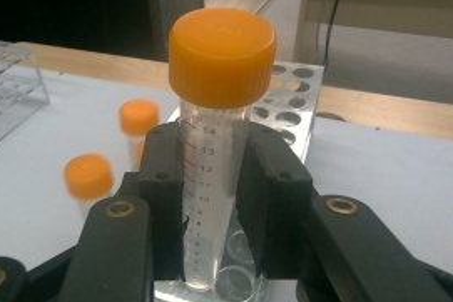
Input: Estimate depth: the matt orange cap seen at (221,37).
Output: It's about 6cm away.
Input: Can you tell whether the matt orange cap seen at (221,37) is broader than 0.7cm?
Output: yep
